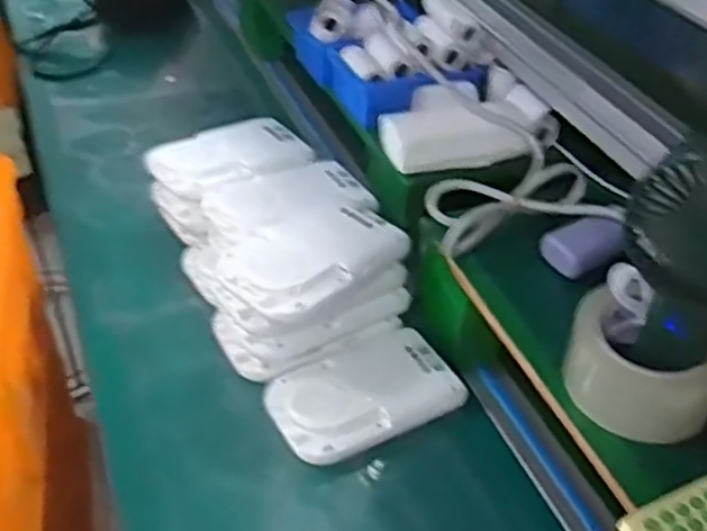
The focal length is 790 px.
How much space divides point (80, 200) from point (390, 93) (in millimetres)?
374

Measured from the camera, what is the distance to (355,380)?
0.669 metres

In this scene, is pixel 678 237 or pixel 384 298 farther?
pixel 384 298

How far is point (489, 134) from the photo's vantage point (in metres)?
0.764

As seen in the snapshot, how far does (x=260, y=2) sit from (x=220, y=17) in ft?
0.495

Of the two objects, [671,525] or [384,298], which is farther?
[384,298]

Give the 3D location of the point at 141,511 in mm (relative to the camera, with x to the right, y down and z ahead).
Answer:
(-148, 172, 568)

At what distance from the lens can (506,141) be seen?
760 mm

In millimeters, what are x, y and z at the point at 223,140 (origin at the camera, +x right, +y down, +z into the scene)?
(-132, -128, 834)

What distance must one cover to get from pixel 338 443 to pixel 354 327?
0.119 meters

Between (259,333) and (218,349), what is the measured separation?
0.091 meters

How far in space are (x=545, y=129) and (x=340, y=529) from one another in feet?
1.441

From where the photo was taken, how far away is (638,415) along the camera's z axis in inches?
20.23

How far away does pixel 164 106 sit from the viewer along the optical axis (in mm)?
1108

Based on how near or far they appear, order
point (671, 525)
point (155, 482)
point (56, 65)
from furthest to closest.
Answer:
point (56, 65) → point (155, 482) → point (671, 525)

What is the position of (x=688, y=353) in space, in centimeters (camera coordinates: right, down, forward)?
(21.5, 5.6, 48.9)

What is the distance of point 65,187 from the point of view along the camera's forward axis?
95.5cm

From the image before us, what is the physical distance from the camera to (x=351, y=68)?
0.800m

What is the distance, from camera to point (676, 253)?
0.473 metres

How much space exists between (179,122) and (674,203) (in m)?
0.762

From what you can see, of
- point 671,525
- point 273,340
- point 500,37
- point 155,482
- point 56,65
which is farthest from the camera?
point 56,65

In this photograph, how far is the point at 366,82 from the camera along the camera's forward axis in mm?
785

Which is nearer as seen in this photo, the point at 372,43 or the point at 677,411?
the point at 677,411
